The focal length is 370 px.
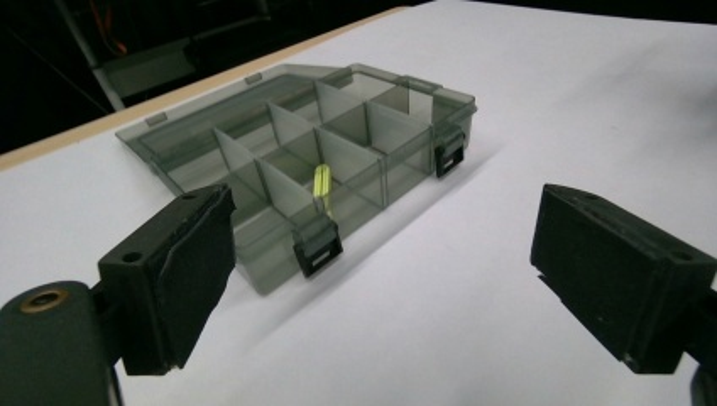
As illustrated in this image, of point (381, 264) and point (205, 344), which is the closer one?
point (205, 344)

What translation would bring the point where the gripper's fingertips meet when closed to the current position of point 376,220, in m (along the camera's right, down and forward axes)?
(0.002, 0.005, 0.122)

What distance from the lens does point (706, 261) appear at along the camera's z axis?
0.203ft

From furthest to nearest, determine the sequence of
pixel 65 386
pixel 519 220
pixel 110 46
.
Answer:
pixel 110 46
pixel 519 220
pixel 65 386

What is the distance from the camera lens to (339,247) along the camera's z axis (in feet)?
0.681

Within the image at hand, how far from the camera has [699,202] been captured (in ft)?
0.723

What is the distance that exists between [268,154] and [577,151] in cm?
22.4

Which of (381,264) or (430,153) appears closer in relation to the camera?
(381,264)

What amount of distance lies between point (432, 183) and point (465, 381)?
13.7cm

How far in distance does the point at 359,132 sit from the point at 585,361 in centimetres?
20.1

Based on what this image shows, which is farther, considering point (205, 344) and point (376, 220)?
point (376, 220)

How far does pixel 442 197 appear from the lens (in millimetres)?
245

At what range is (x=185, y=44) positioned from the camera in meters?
1.312

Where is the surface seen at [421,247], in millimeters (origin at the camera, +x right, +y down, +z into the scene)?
(38, 27, 213)

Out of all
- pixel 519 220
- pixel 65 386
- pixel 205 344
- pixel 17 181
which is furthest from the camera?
pixel 17 181

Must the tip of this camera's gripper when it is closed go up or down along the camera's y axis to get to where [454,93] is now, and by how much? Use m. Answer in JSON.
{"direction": "up", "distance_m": 0.088}

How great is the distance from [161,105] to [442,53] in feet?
1.152

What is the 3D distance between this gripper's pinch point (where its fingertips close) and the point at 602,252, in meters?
0.055

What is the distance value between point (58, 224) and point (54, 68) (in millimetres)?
1375

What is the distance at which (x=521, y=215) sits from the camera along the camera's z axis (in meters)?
0.226

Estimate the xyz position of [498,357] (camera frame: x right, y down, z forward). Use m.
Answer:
(0.062, 0.069, 0.160)

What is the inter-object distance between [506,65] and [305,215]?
32.7 cm

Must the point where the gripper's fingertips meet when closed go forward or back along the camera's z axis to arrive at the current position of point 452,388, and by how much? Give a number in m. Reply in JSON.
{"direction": "forward", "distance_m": 0.040}

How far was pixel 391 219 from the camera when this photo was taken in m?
0.235

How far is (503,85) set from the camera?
364 mm

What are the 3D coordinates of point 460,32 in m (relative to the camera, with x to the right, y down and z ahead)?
(0.143, -0.233, 0.501)

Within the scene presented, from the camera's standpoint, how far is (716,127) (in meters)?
0.277
